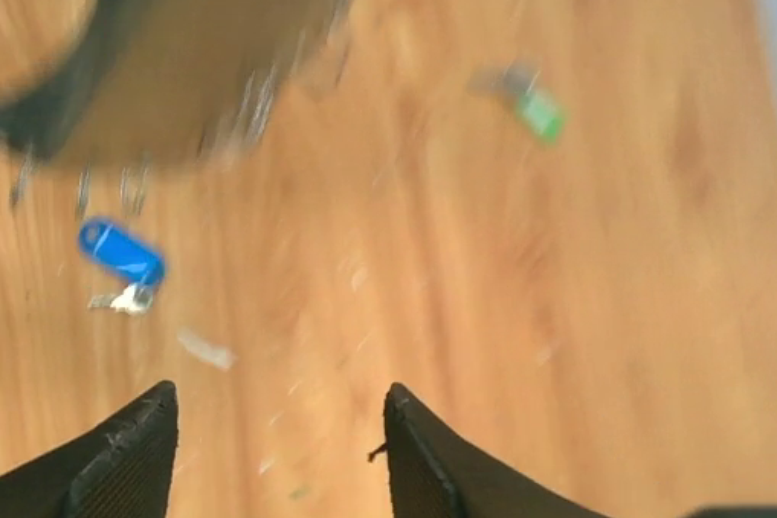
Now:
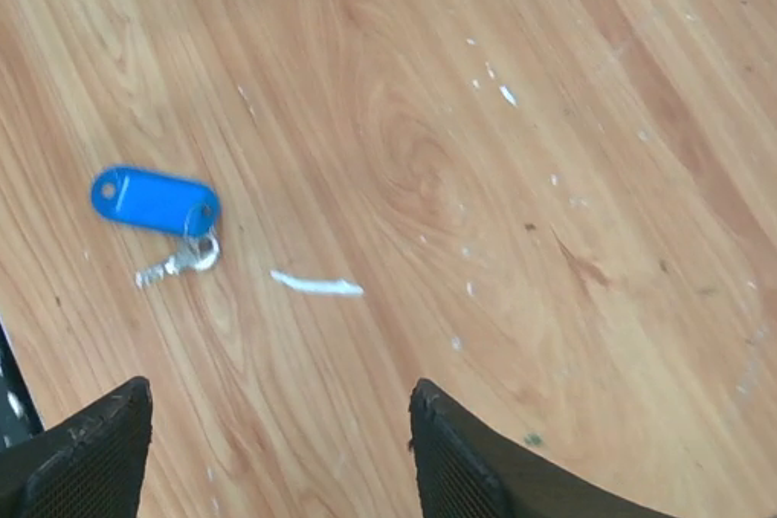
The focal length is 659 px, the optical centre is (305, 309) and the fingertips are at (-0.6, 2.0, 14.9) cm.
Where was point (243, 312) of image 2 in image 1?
[152, 351]
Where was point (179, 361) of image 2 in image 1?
[98, 369]
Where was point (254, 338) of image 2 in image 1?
[152, 371]
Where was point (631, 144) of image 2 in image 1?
[409, 338]
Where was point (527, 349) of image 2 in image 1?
[313, 437]
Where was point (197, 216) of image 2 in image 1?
[145, 276]
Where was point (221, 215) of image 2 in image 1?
[161, 282]
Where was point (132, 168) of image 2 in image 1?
[115, 228]
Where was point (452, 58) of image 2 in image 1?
[334, 241]
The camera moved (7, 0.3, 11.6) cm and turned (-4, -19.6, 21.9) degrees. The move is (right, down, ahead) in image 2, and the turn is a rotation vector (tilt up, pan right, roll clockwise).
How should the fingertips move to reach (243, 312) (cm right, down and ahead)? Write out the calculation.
Same point in image 1: (152, 351)
Lens distortion: small
Corrected for the turn = (152, 351) rotated by (4, 19.6, -21.9) degrees = (393, 316)
Shift in x = 393 - 243 = 150 px
Pixels from centre = 393 - 305 = 88 px
Depth = (focal length · move right - pixels from centre · move ahead) / shift = (659 · 7 - 88 · 11.6) / 150 = (4613 - 1020.8) / 150 = 3592.2 / 150 = 23.9 cm
Right of the camera = (x - centre x) · depth / focal length = (243 - 305) · 23.9 / 659 = -2.2 cm
Down from the camera = (y - centre y) · depth / focal length = (312 - 309) · 23.9 / 659 = 0.1 cm
Offset = (right, down, depth) - fingertips = (-2.2, 0.1, 23.9) - (-0.6, 2.0, 14.9) = (-1.6, -1.9, 9.0) cm
Between the fingers? no
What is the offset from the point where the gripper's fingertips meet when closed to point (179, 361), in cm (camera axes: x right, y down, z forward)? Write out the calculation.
Same point in image 1: (98, 369)
Lens distortion: small
Corrected for the turn = (98, 369) rotated by (4, 19.6, -21.9) degrees = (352, 350)
Shift in x = 352 - 179 = 173 px
Pixels from centre = 352 - 305 = 47 px
Depth = (focal length · move right - pixels from centre · move ahead) / shift = (659 · 7 - 47 · 11.6) / 173 = (4613 - 545.2) / 173 = 4067.8 / 173 = 23.5 cm
Right of the camera = (x - centre x) · depth / focal length = (179 - 305) · 23.5 / 659 = -4.5 cm
Down from the camera = (y - centre y) · depth / focal length = (361 - 309) · 23.5 / 659 = 1.9 cm
Offset = (right, down, depth) - fingertips = (-4.5, 1.9, 23.5) - (-0.6, 2.0, 14.9) = (-3.9, -0.1, 8.6) cm
Between the fingers? no
